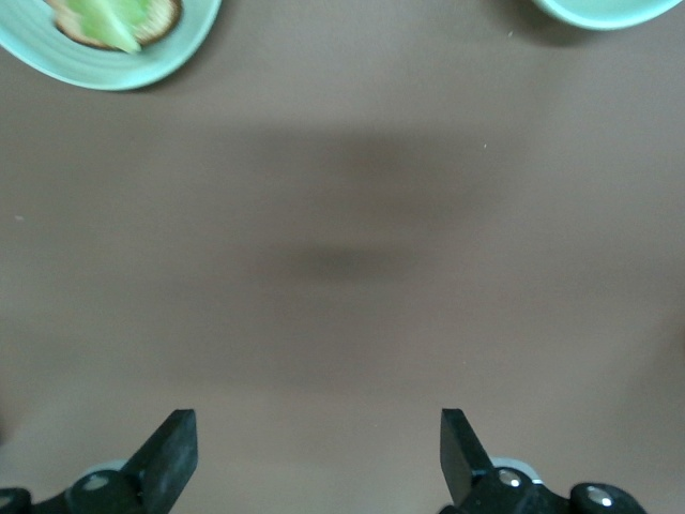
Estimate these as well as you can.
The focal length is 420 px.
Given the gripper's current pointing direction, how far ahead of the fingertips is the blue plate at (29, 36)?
6.3 in
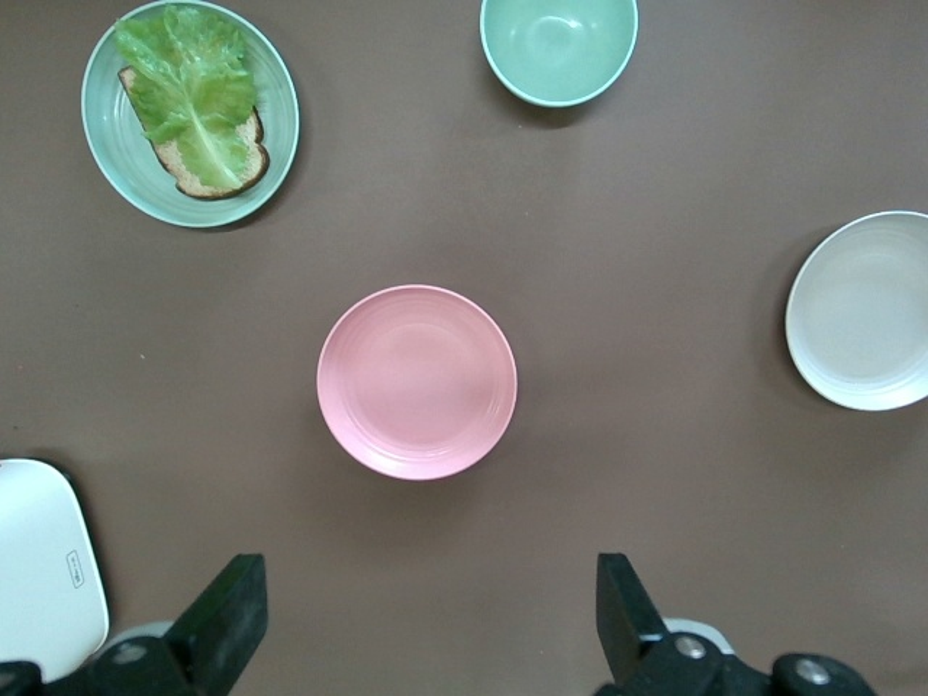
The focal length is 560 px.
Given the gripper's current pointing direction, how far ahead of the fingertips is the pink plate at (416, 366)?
16.4 in
